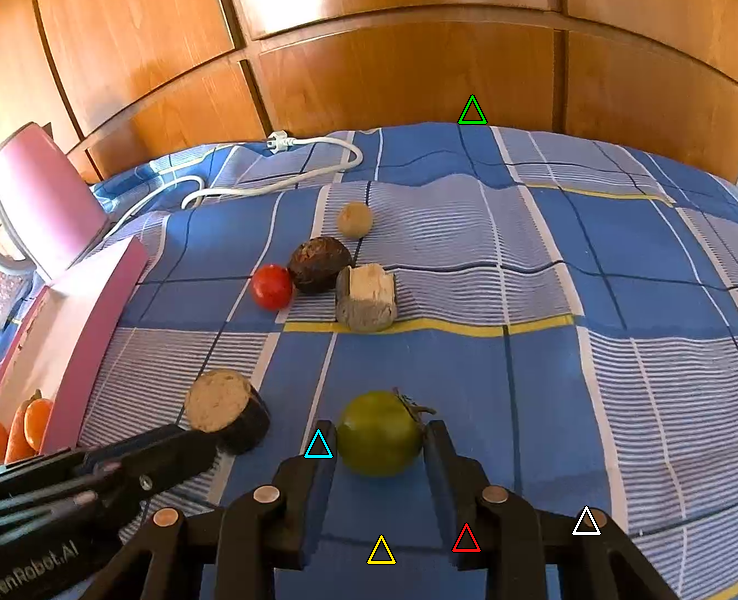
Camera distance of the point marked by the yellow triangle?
10.1cm.
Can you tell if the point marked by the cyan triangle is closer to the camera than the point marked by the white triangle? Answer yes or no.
No.
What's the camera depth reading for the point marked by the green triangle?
36.7cm.
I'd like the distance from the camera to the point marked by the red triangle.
6.0cm.
